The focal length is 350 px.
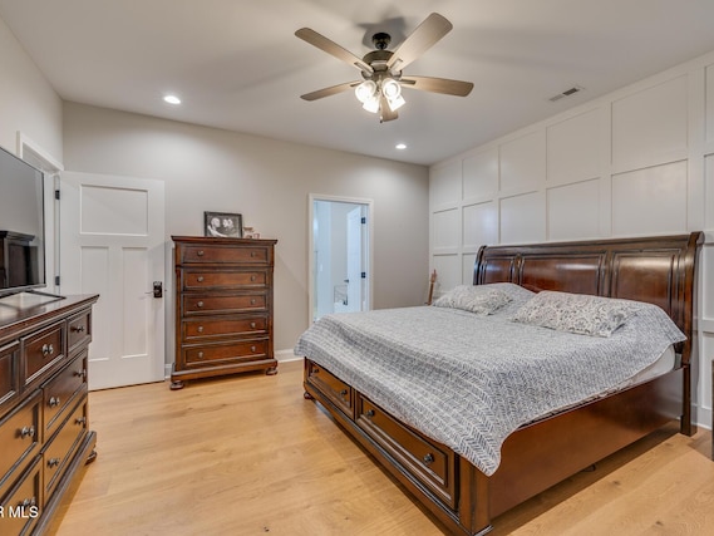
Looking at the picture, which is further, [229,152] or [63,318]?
[229,152]

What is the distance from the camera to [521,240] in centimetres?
388

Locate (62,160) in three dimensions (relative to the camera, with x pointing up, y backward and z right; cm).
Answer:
(101, -344, -275)

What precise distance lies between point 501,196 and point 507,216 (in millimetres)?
258

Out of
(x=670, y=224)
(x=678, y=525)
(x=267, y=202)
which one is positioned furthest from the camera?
(x=267, y=202)

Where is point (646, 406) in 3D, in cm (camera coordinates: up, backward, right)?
(-88, -216, 186)

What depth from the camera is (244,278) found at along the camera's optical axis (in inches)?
149

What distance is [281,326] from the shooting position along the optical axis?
4.41m

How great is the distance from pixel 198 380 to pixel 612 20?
4.50 m

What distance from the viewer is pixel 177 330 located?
11.6ft

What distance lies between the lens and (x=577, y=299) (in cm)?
261

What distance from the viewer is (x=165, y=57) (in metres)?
2.64

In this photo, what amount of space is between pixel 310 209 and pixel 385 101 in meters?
2.30

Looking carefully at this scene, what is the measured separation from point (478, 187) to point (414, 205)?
108 centimetres

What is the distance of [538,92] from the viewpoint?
3029 millimetres

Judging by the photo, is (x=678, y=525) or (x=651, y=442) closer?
(x=678, y=525)

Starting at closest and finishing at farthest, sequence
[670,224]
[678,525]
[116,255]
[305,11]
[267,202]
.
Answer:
1. [678,525]
2. [305,11]
3. [670,224]
4. [116,255]
5. [267,202]

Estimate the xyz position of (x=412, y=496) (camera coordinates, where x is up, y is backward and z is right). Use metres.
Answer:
(-1.21, -1.85, 0.30)

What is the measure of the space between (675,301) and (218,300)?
156 inches

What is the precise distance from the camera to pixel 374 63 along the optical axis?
2243mm

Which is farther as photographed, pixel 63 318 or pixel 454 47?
pixel 454 47

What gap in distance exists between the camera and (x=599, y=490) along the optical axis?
1.85 m

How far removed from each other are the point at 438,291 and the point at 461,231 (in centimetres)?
97
